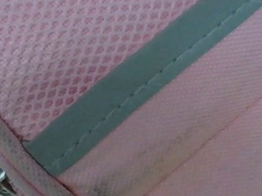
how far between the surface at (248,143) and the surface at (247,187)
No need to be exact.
Around 11 mm
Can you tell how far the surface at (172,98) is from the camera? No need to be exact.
Around 78 mm
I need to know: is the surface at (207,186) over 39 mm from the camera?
Yes
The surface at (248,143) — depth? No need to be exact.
Around 83 mm
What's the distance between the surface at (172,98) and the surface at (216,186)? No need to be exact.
Around 25 mm
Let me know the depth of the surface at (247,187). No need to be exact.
Around 83 mm
